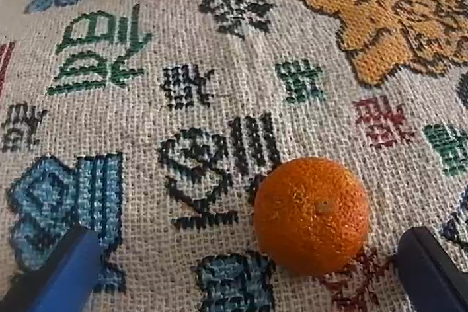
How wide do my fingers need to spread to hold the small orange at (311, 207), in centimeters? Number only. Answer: 3.0
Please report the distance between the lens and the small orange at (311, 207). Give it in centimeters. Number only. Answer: 9.9
